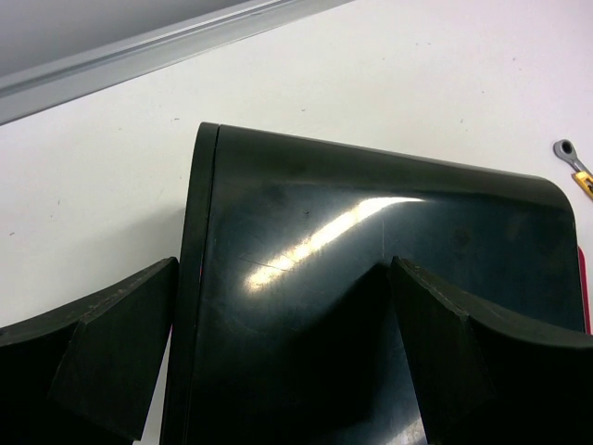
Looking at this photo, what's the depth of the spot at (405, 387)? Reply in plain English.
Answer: The spot at (405, 387) has a depth from the camera of 142mm.
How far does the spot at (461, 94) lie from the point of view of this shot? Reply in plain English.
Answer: Looking through the camera, the spot at (461, 94) is about 386mm away.
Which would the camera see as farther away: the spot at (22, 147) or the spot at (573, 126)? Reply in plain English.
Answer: Between the spot at (22, 147) and the spot at (573, 126), the greater distance from the camera belongs to the spot at (573, 126).
